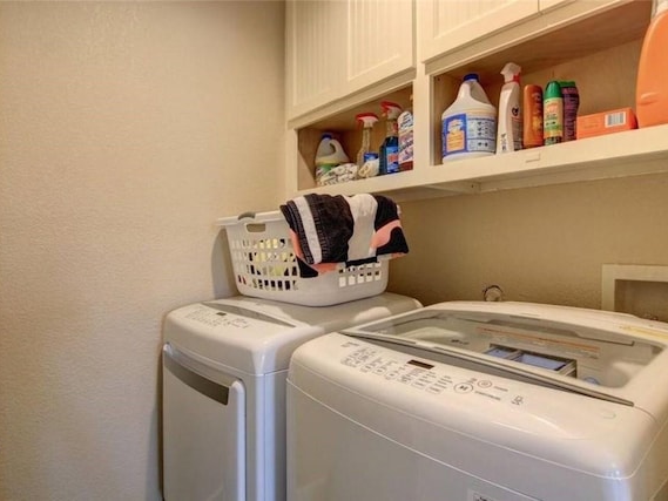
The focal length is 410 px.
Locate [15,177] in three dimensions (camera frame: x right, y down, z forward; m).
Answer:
(-0.96, -0.22, 1.29)

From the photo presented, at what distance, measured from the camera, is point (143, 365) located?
59.2 inches

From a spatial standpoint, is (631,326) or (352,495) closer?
(352,495)

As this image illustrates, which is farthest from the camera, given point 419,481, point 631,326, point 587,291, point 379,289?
point 379,289

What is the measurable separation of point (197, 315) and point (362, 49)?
3.44 ft

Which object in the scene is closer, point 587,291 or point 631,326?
point 631,326

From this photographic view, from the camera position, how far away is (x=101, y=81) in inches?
56.0

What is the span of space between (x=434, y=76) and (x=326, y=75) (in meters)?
0.50

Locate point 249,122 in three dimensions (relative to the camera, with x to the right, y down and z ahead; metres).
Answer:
(-0.35, -0.54, 1.75)

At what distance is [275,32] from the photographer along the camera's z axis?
1.83m

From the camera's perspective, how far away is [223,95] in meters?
1.68

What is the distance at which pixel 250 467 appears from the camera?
97 cm

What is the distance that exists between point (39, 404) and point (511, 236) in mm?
1594

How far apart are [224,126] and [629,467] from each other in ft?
5.38

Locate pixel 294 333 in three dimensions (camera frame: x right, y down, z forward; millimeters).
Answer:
(-98, 207, 1031)

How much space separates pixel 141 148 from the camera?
1494mm

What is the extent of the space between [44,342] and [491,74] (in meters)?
1.66

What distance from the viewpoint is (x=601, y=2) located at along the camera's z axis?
890 millimetres

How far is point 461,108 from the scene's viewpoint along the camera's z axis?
1.16m

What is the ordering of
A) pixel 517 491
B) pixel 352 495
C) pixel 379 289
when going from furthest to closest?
1. pixel 379 289
2. pixel 352 495
3. pixel 517 491

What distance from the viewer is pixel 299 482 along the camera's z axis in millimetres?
842

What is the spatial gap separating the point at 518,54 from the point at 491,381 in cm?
97

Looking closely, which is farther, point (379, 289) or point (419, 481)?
point (379, 289)
